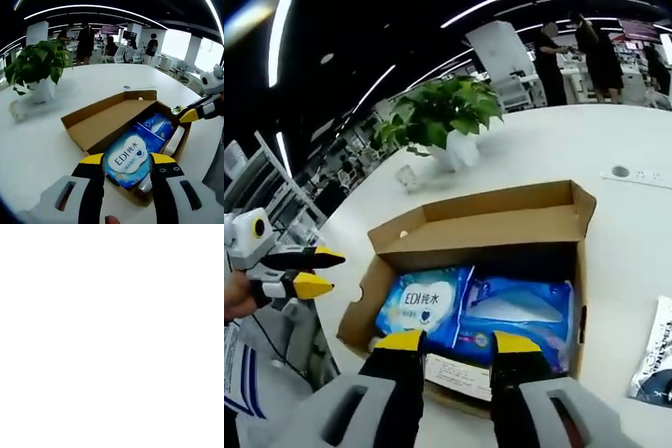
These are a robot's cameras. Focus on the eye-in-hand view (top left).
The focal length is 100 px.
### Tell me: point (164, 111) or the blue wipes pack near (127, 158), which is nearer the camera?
The blue wipes pack near (127, 158), by the look of it.

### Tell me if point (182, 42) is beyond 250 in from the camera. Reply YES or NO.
NO.

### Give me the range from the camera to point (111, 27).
It's roughly 2410 mm from the lens.

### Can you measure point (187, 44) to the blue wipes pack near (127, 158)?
About 5830 mm apart.

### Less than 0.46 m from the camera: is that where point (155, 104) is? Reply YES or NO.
YES.

